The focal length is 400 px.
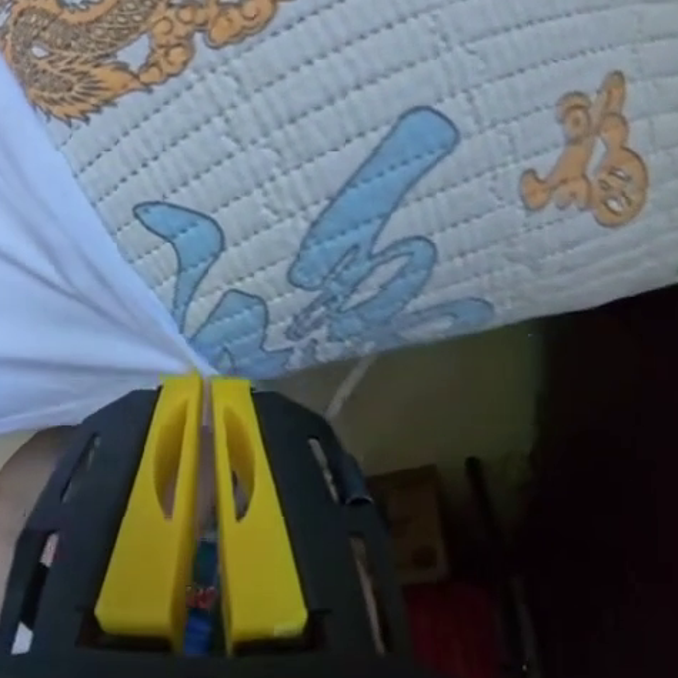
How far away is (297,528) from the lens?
0.07 m

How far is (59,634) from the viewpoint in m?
0.04

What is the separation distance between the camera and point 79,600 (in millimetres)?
46

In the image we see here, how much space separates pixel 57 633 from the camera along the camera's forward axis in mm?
40

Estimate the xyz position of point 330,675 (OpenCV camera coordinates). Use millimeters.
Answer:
(2, 45, 44)

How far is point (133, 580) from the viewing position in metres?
0.05

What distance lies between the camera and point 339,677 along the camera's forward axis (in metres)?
0.04

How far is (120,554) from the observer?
5.6 cm

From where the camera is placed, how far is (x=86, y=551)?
0.178ft

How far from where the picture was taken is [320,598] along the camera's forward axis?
0.197 ft
